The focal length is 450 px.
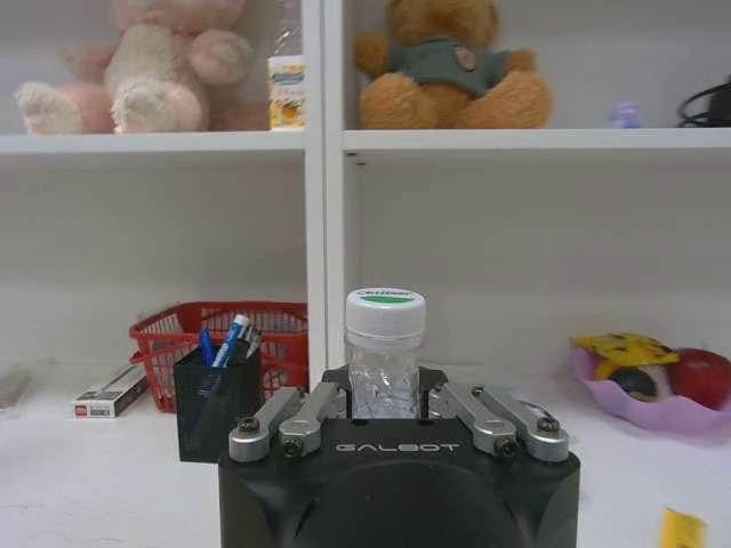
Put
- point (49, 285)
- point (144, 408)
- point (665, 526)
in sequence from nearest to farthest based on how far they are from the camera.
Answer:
1. point (665, 526)
2. point (144, 408)
3. point (49, 285)

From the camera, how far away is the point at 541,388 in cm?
65.6

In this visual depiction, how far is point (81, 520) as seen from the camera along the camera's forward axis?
38.8 centimetres

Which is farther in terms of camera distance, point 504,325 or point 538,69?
point 504,325

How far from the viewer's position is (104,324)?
0.741m

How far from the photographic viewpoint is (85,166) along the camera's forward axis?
0.619 metres

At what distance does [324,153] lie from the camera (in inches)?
17.33

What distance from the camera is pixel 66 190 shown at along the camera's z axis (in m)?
0.707

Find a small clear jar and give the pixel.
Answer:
(385,355)

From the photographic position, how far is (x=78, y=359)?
2.478 feet

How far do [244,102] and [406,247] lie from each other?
1.045 feet

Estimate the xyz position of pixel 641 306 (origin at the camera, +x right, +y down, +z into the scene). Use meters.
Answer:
(0.428, 0.046, 0.677)

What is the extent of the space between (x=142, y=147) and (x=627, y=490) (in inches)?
23.18

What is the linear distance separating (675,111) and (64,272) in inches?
37.99

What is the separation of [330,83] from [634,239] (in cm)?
51.0

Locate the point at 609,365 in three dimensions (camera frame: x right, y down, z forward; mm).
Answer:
(337, 121, 601)

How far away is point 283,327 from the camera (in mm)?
702

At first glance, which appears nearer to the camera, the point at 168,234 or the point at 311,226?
the point at 311,226
